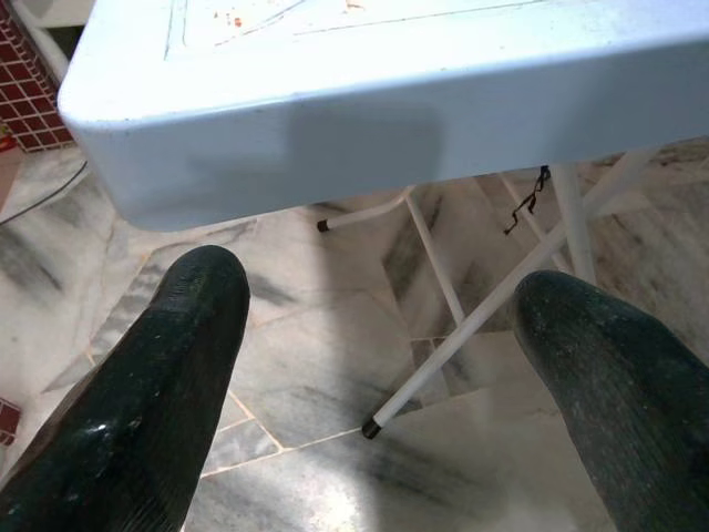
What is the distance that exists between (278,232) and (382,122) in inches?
35.86

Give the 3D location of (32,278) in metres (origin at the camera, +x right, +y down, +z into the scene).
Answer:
(-0.728, 0.025, 0.993)

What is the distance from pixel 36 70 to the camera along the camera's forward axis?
1108mm

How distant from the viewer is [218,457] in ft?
2.443

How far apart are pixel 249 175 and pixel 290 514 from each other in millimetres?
700

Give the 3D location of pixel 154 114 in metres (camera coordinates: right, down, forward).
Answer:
(-0.051, -0.039, 0.111)

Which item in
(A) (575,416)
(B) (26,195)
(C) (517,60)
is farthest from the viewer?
(B) (26,195)

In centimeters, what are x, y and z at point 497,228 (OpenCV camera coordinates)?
(31.9, -8.6, 98.6)

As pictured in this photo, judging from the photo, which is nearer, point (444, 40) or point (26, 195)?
point (444, 40)

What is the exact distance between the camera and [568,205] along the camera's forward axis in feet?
1.521

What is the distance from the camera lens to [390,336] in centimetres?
84.0

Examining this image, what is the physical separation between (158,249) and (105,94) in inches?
38.46

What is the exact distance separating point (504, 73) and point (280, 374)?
0.756 m

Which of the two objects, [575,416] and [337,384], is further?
[337,384]

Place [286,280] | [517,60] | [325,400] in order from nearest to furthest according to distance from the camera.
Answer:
[517,60] < [325,400] < [286,280]

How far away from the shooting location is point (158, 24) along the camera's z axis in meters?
0.142

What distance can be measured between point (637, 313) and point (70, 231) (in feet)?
4.102

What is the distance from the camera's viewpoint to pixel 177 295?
3.12 inches

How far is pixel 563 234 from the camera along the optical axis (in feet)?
1.734

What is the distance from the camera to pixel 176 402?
63 mm

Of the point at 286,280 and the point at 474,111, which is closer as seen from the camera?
the point at 474,111

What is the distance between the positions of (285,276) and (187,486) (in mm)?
873

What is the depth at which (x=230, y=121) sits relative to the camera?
114 mm
